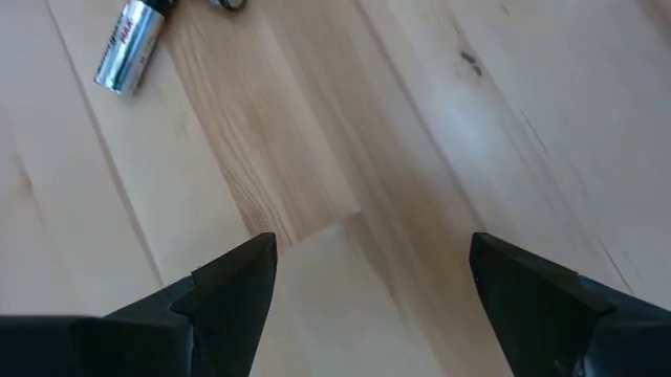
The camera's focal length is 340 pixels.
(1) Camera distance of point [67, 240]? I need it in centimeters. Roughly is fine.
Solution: 15 centimeters.
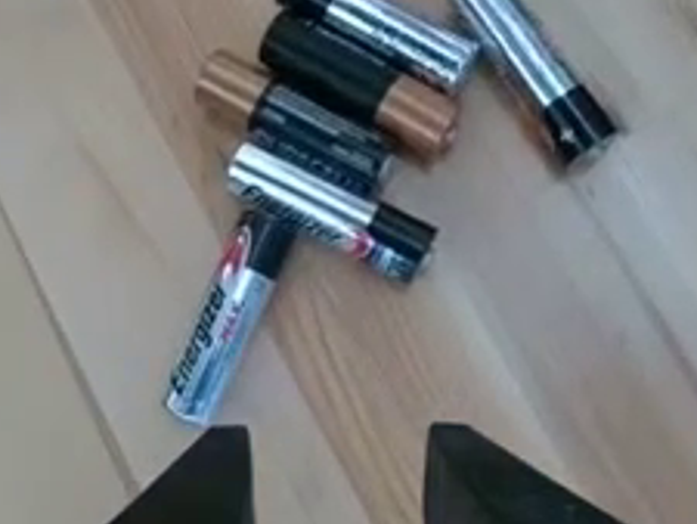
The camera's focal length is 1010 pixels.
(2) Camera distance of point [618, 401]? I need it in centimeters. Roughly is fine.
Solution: 23 centimeters.
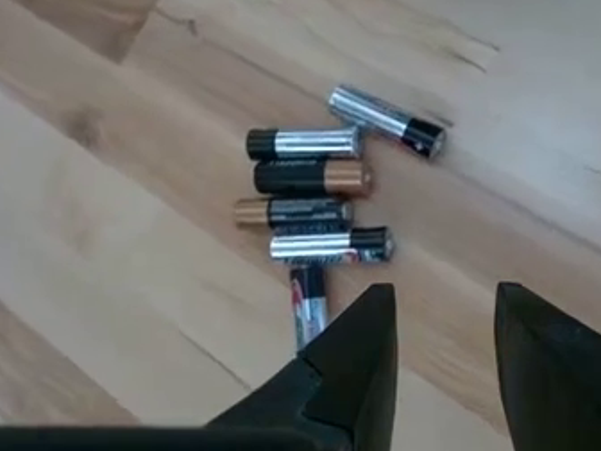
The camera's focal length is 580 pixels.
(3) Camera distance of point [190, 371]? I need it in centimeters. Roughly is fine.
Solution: 27 centimeters.
